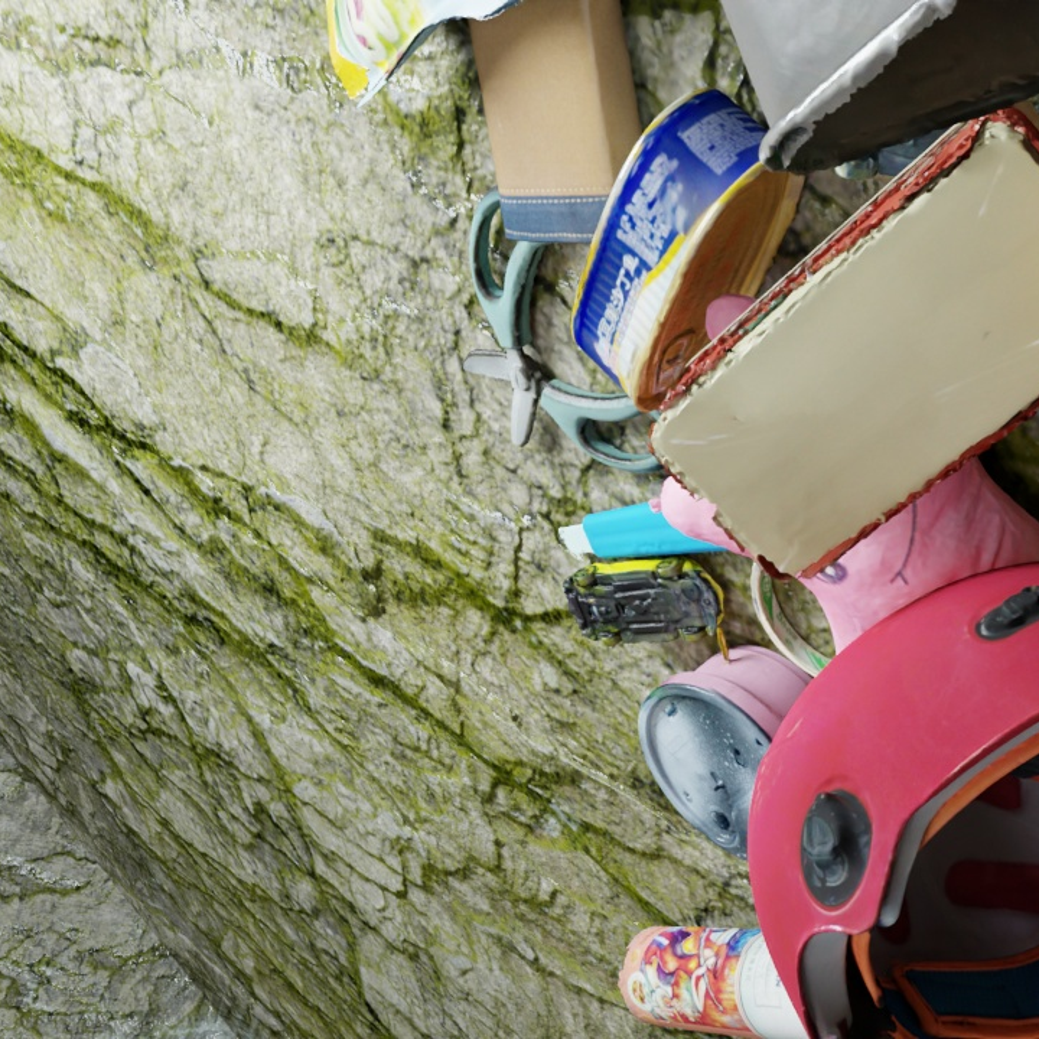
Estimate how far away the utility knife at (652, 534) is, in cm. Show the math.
Edge pixels: (558, 530), (725, 550)
Real size across the view: about 9.3 cm
Apparent size = sqrt((725 - 558)^2 + (550 - 530)^2) = 168 px
Focal length: about 1320 px
Depth = focal length * real size / apparent size = 1320 * 9.3 / 168 = 73.1 cm
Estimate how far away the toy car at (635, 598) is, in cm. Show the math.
Edge pixels: (565, 595), (723, 605)
Real size across the view: about 9.1 cm
Apparent size = sqrt((723 - 565)^2 + (605 - 595)^2) = 158 px
Depth = focal length * real size / apparent size = 1320 * 9.1 / 158 = 76.0 cm
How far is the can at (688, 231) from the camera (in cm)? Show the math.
Edge pixels: (766, 131), (580, 349)
Real size across the view: about 12.5 cm
Apparent size = sqrt((766 - 580)^2 + (349 - 131)^2) = 287 px
Depth = focal length * real size / apparent size = 1320 * 12.5 / 287 = 57.5 cm
